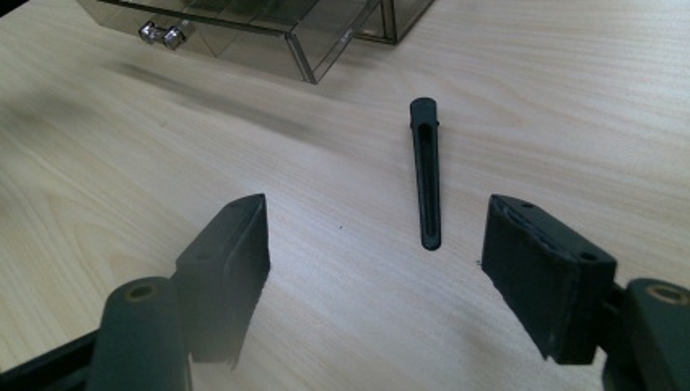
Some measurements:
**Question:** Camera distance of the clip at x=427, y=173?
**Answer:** about 16.6 centimetres

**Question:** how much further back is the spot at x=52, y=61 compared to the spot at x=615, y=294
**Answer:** about 26.8 centimetres

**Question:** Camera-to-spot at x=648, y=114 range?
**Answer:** about 16.4 centimetres

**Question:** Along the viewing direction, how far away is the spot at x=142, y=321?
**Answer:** about 5.6 centimetres

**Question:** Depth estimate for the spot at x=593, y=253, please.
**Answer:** about 6.7 centimetres

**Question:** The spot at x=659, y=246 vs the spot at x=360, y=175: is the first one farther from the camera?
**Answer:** no

